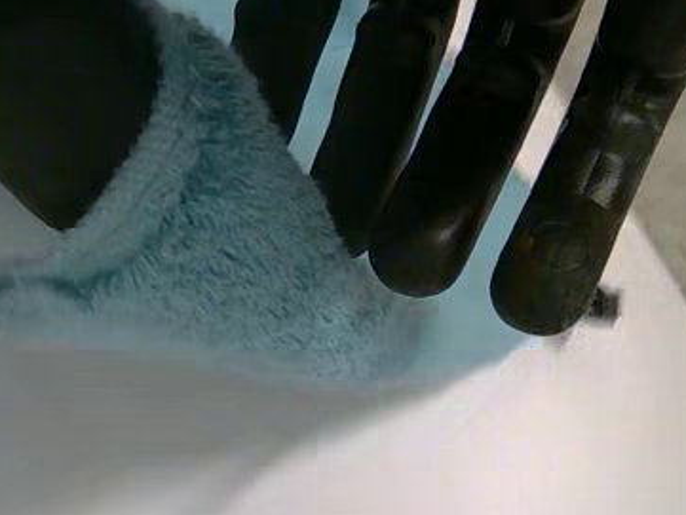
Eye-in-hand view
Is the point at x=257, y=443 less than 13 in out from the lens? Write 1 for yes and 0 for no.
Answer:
1
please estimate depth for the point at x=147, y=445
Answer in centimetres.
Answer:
Depth: 18.8 cm.
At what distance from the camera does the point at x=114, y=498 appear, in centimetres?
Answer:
I'd say 17.4 cm.
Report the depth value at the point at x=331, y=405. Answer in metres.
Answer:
About 0.243 m from the camera.
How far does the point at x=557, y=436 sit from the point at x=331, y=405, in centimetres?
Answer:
roughly 15.1 cm
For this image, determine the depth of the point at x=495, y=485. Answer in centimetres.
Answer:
29.1 cm from the camera.
